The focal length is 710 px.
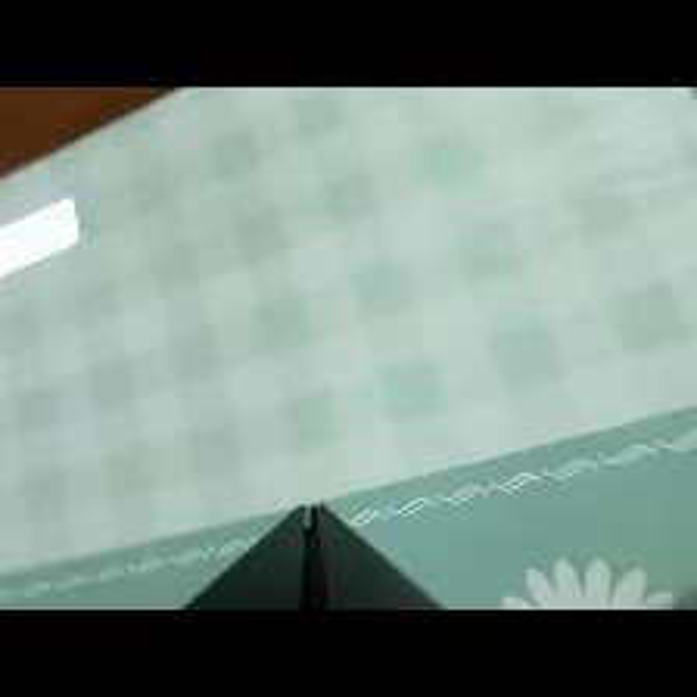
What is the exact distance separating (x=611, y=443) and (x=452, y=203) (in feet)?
0.66

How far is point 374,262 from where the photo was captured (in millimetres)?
534

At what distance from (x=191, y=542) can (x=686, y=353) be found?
0.37 m

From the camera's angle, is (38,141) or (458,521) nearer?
(458,521)

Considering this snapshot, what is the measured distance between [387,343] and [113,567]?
0.911 feet

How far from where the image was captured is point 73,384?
0.61 metres

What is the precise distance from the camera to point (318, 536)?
0.17 metres

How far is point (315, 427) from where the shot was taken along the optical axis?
527 mm

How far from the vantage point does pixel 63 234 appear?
63.8 centimetres

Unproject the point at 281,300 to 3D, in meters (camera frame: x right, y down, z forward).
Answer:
(-0.016, -0.068, 0.556)

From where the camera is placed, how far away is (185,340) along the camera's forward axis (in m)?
0.58

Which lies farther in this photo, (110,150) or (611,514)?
(110,150)

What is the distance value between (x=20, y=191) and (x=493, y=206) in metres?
0.43

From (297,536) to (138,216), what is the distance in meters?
0.50

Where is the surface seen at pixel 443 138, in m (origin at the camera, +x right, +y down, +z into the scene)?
(0.104, -0.184, 0.529)

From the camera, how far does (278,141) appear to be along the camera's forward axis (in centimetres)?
57.9

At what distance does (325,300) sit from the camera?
54.3cm

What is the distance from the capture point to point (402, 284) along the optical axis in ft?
1.72

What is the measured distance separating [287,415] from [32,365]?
0.807 ft

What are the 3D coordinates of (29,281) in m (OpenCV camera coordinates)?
(-0.246, -0.095, 0.644)
